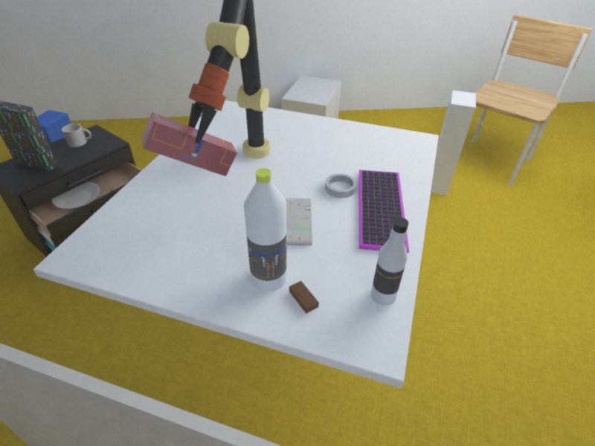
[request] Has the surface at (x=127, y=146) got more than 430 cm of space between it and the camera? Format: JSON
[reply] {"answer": false}
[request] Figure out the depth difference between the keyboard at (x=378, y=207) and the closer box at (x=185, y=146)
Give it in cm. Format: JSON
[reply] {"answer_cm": 19.9}
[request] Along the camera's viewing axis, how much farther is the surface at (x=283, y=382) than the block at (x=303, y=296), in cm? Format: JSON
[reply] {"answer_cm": 64.5}
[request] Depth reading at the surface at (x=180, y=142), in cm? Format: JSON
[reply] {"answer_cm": 96.5}
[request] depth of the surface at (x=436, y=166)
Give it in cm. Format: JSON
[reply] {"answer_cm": 237.0}
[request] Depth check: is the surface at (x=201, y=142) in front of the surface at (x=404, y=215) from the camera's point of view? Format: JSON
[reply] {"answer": true}
